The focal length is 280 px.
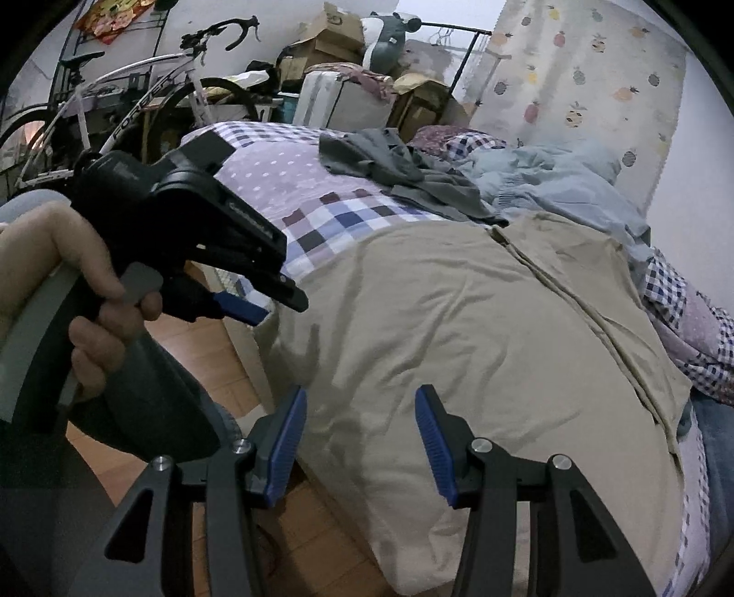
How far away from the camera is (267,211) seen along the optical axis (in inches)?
12.51

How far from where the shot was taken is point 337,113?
3.495ft

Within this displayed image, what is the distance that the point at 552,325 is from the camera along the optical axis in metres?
0.248

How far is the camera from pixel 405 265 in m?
0.254

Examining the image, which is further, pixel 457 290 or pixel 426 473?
pixel 457 290

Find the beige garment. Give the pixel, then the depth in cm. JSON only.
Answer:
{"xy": [459, 331], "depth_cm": 21.5}

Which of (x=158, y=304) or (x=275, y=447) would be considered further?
(x=158, y=304)

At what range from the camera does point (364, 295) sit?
0.241 m

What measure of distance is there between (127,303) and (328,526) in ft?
1.836

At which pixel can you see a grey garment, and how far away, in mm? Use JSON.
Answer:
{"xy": [404, 175], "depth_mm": 368}

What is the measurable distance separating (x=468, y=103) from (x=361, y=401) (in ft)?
6.007

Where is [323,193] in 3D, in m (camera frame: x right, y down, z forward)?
(-0.047, -0.154, 0.322)

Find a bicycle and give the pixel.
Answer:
[138, 101]

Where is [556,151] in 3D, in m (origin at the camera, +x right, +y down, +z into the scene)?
(0.665, -0.570, 0.663)

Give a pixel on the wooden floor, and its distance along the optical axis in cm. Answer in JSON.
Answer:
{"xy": [207, 340], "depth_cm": 70.4}

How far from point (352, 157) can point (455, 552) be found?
477mm

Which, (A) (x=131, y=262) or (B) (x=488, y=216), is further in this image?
(B) (x=488, y=216)

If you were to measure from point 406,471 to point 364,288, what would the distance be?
0.498ft

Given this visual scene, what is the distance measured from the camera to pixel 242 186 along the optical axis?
352mm

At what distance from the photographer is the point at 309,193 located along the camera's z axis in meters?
0.322

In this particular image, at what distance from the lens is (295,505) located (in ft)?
1.567
